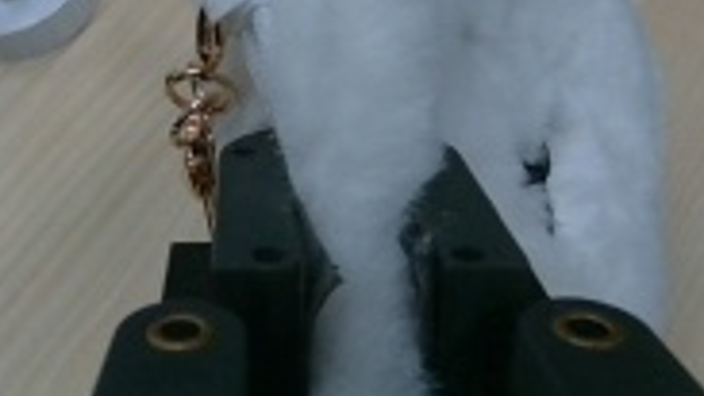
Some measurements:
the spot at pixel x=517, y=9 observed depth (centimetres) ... 16.2
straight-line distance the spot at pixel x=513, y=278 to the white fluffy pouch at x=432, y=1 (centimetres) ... 4.3
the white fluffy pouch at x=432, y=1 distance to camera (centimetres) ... 11.0
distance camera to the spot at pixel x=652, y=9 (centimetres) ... 28.8
